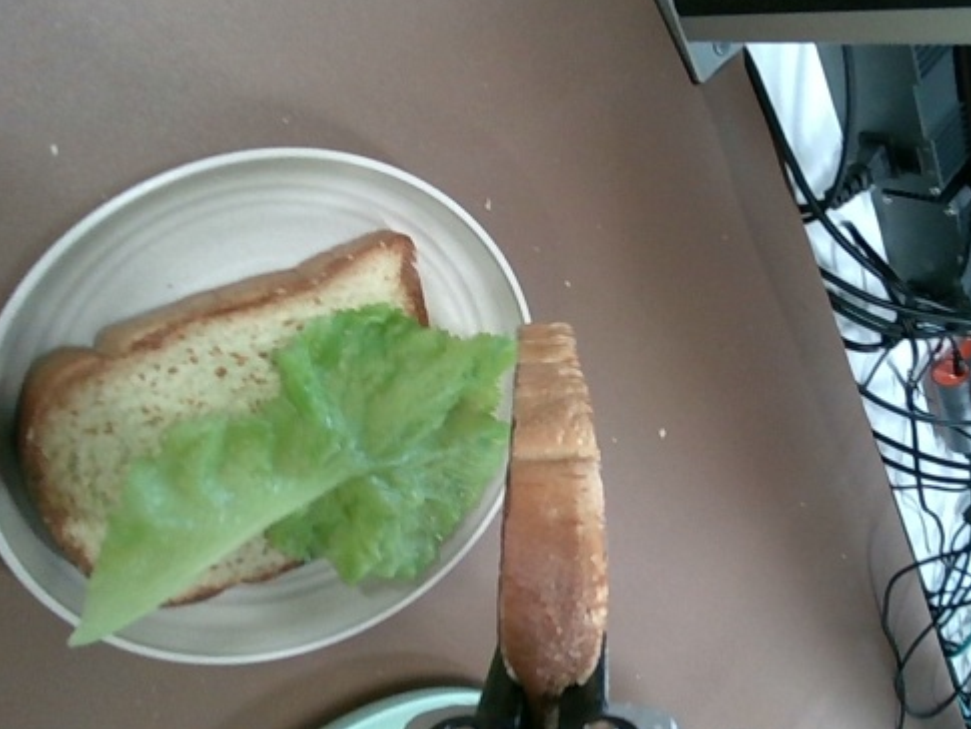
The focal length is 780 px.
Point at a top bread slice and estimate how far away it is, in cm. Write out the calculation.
Position in the image: (549, 515)
Edges: (505, 510), (603, 510)
Span in pixels = 603 − 505 = 98 px
Real span ≈ 1.8 cm
Distance = focal length × real span / span in pixels = 780 × 1.8 / 98 = 14.3 cm
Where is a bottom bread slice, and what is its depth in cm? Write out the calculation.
Position in the image: (195, 383)
Edges: (30, 491), (383, 231)
Span in pixels = √((383 − 30)² + (491 − 231)²) = 438 px
Real span ≈ 14.0 cm
Distance = focal length × real span / span in pixels = 780 × 14.0 / 438 = 24.9 cm
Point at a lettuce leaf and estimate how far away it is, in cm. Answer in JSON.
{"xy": [335, 463], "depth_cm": 26.6}
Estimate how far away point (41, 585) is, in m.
0.24
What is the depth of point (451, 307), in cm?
32.0
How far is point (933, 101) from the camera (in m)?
0.42
